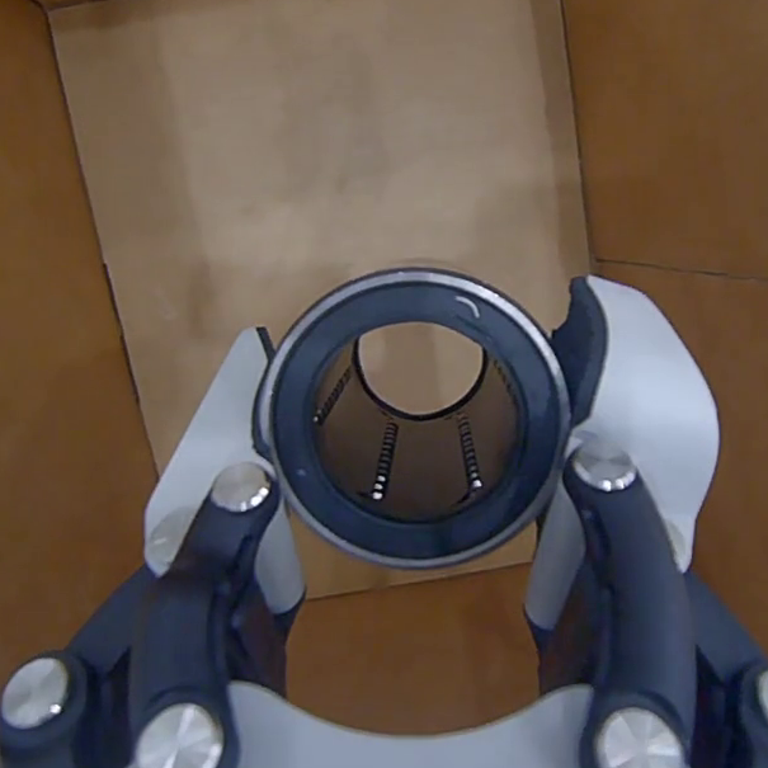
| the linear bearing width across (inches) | 2 |
